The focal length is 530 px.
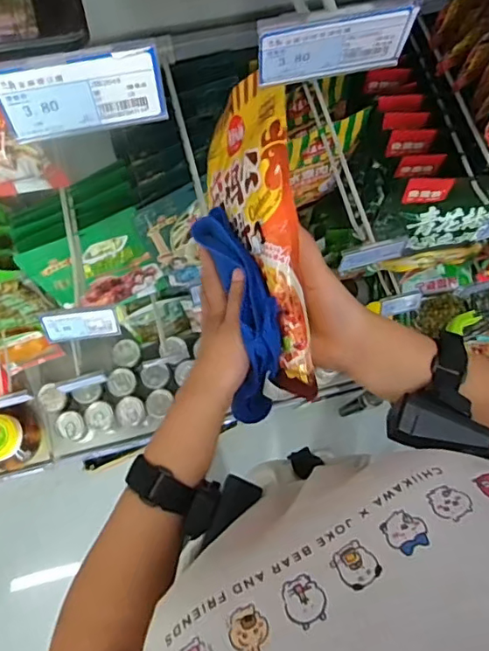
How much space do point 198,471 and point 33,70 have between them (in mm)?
291

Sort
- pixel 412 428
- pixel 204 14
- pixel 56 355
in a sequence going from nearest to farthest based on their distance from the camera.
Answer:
pixel 412 428
pixel 204 14
pixel 56 355

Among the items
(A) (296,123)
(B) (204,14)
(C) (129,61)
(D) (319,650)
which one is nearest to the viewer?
(D) (319,650)

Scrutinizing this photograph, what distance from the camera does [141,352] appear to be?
4.010 feet

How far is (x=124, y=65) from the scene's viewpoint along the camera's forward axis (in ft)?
0.837

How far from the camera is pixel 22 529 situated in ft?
4.735

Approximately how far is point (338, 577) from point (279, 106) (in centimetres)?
30.3

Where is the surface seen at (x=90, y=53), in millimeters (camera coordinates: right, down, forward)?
(-73, -129, 249)

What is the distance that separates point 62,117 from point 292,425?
1270 millimetres

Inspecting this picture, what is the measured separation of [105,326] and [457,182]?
50.6cm

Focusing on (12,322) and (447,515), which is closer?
(447,515)

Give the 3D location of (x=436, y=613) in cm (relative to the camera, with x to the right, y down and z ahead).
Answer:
(8.1, 12.2, 22.6)

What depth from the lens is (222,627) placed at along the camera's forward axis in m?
0.254

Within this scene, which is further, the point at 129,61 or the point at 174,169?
the point at 174,169

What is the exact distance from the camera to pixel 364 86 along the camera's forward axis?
0.769 metres

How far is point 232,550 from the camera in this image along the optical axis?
0.301 metres

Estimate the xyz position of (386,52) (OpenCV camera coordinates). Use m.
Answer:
(0.078, -0.151, 0.290)

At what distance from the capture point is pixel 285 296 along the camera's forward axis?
1.322ft

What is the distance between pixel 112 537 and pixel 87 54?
32.2 cm

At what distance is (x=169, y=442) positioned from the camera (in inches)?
16.08

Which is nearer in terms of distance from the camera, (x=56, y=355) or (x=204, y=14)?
(x=204, y=14)

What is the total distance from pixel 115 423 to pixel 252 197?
0.885 metres

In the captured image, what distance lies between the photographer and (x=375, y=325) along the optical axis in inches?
16.29
